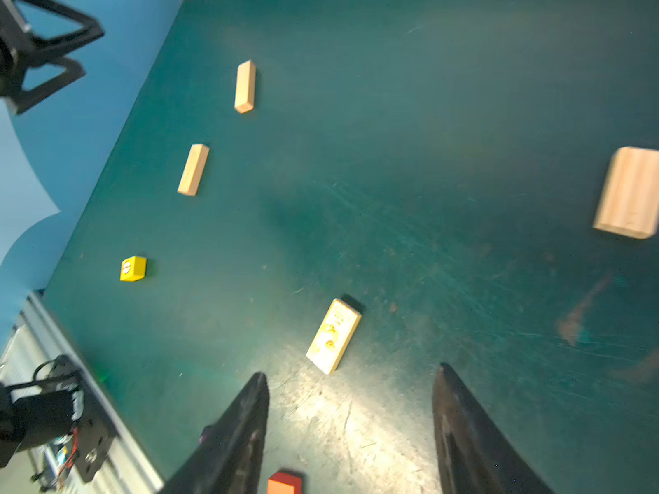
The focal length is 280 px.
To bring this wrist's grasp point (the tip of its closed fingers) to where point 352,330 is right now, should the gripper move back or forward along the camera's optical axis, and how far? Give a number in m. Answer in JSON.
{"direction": "forward", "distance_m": 0.179}

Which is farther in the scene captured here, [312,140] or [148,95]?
[148,95]

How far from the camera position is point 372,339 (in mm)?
273

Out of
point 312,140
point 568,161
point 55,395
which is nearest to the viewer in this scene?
point 568,161

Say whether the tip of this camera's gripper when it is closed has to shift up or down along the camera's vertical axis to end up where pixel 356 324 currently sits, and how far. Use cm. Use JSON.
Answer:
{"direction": "down", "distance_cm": 2.6}

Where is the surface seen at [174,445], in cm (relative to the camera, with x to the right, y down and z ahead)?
(-18.7, 22.4, 35.8)

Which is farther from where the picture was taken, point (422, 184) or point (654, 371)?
point (422, 184)

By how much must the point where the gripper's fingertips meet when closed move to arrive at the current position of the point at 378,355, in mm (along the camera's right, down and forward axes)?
(45, 51, 170)

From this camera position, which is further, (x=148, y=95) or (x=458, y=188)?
(x=148, y=95)

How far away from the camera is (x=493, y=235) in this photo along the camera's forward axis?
24.1cm

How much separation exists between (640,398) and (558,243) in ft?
0.346

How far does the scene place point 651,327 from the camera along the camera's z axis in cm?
18.8

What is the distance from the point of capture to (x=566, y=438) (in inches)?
7.83

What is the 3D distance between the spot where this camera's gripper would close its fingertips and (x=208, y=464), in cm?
4.4

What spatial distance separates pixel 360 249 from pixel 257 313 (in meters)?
0.146

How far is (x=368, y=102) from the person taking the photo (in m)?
0.327

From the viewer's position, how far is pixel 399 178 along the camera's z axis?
29.1 centimetres

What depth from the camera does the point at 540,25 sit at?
254mm

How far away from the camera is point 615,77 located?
0.220m

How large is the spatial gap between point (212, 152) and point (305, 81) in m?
0.182

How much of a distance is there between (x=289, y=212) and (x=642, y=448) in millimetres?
343

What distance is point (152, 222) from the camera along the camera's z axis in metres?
0.475

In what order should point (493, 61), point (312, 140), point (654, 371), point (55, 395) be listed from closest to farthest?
point (654, 371) → point (493, 61) → point (312, 140) → point (55, 395)

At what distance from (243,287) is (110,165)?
0.469m

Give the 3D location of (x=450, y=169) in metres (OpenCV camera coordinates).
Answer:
(0.121, -0.073, 0.268)

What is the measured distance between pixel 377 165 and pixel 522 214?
147 millimetres

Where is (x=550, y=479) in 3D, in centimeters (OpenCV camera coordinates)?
(15.4, 15.1, 19.9)
